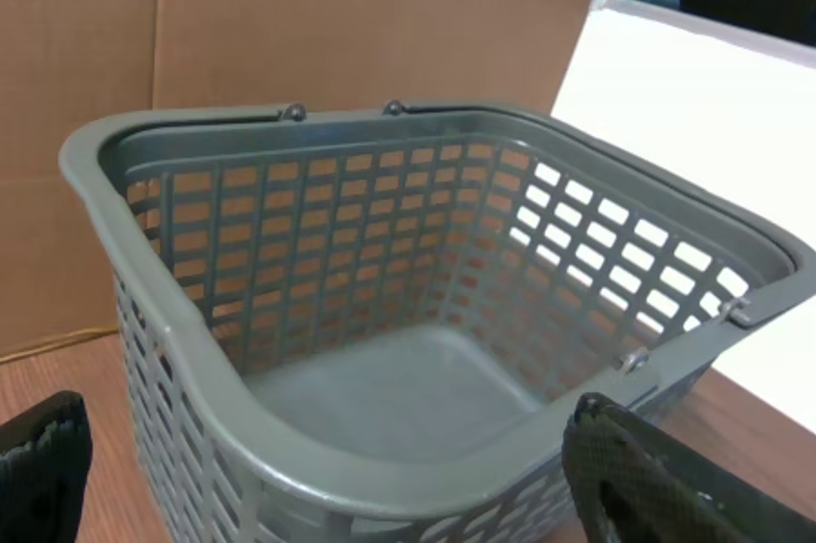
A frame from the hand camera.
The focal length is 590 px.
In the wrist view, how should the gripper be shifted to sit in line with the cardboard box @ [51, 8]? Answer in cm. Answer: 19.1 centimeters left; 2.3 centimeters up.
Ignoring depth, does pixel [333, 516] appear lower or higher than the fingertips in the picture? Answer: Lower.
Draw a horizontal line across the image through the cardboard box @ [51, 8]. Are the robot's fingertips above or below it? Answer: Below.
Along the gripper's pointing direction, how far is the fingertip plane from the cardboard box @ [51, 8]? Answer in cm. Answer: 36.1 centimeters.
